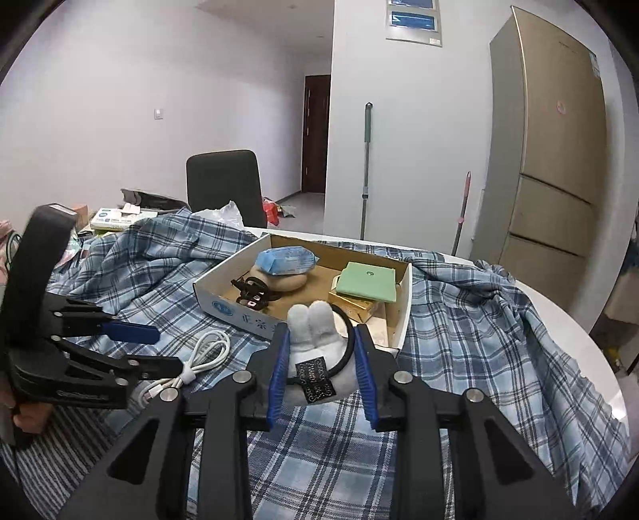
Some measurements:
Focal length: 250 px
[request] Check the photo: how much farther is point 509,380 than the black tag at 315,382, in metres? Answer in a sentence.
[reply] In this image, point 509,380 is behind the black tag at 315,382 by roughly 0.086 metres.
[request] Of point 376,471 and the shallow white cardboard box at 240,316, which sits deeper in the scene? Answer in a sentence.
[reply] When point 376,471 and the shallow white cardboard box at 240,316 are compared by camera distance, the farther is the shallow white cardboard box at 240,316.
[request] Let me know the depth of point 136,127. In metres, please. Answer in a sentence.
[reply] The camera is separated from point 136,127 by 1.159 metres.
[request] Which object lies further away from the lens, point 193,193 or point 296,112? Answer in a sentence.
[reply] Checking point 193,193 against point 296,112, the farther from the camera turns out to be point 296,112.
